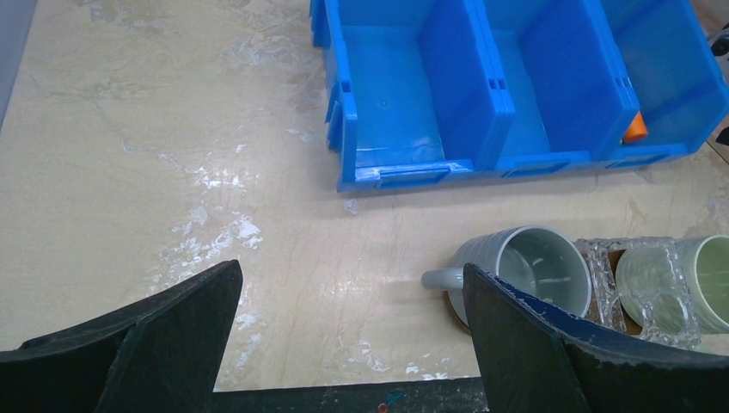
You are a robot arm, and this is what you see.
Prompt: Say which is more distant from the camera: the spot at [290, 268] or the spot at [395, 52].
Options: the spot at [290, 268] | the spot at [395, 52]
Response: the spot at [395, 52]

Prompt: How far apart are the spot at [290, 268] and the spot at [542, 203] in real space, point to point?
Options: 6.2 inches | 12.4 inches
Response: 12.4 inches

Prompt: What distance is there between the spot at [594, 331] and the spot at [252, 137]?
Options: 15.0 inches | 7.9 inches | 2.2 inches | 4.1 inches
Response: 15.0 inches

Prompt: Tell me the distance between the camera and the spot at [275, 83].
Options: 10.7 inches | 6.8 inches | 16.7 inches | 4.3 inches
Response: 16.7 inches

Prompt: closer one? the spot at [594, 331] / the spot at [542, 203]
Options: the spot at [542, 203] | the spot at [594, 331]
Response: the spot at [594, 331]

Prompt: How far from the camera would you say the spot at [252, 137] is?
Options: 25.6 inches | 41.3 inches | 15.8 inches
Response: 15.8 inches

